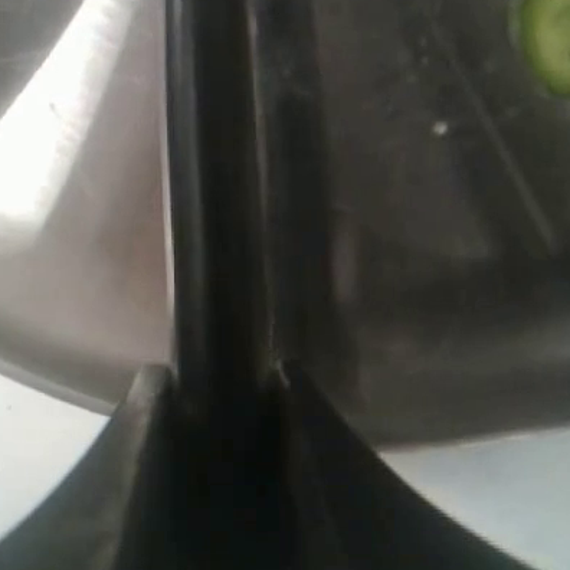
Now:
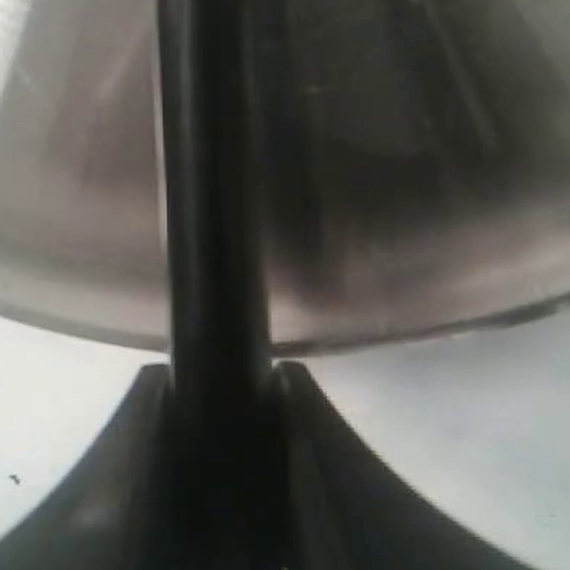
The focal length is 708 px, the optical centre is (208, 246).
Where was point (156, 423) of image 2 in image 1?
on the gripper
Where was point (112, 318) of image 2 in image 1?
hidden
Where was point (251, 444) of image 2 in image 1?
moved
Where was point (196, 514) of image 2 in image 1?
moved
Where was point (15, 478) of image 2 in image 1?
out of view
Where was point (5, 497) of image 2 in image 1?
out of view
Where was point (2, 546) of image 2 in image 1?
on the gripper
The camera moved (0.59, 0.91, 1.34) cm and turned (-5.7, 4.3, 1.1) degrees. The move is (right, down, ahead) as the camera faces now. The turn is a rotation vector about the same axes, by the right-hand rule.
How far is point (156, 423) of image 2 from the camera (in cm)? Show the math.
In image 1: it moves with the camera, so can't triangulate
Depth by eye ≈ 10.2 cm
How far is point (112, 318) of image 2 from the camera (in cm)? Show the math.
In image 1: hidden, so can't triangulate
Depth by eye ≈ 15.0 cm
